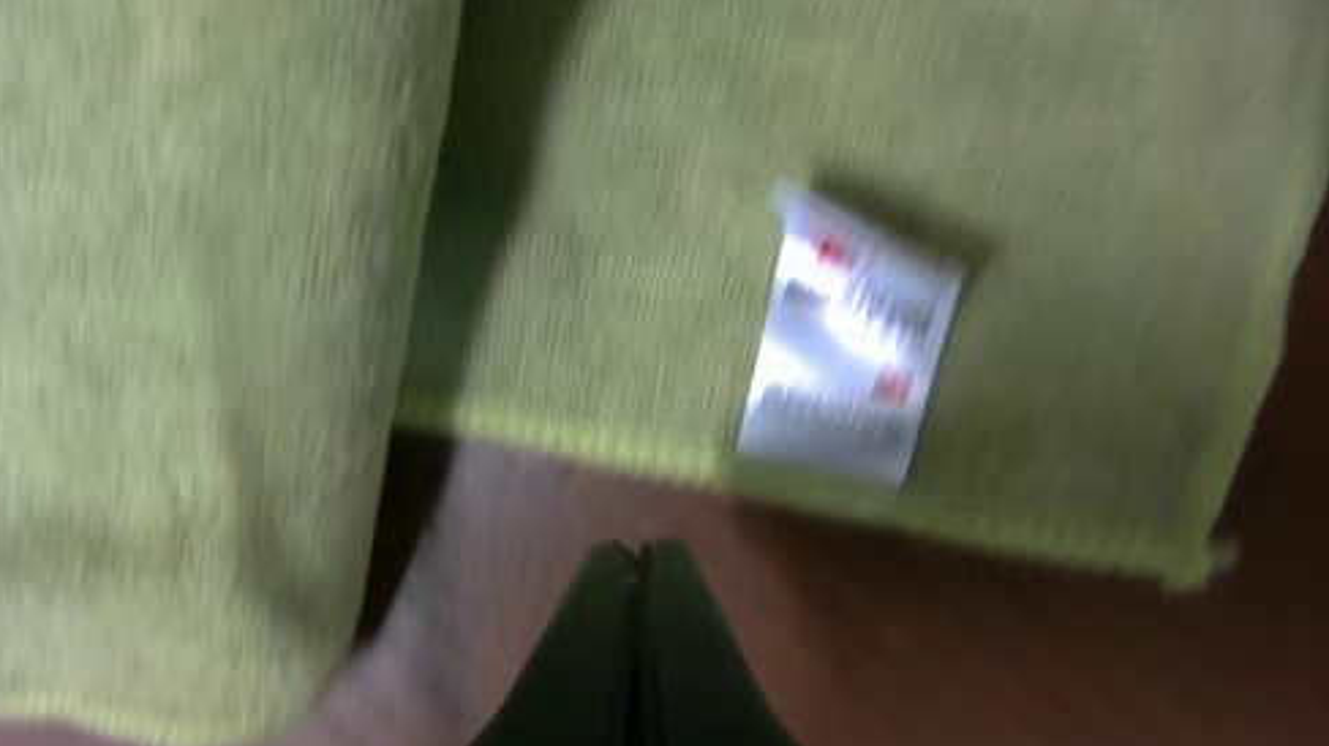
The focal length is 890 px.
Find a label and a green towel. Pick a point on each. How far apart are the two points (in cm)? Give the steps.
Label: at (861, 306), depth ≈ 10.7 cm
Green towel: at (981, 12), depth ≈ 10.3 cm
Gap in the image plane ≈ 3.7 cm
Depth gap = 10.7 - 10.3 = 0.4 cm
Distance = sqrt(gap in the image plane^2 + depth gap^2) = sqrt(3.7^2 + 0.4^2) = 3.7 cm
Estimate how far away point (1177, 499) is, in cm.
10.7
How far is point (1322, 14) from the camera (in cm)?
9.7
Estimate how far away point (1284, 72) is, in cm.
9.9
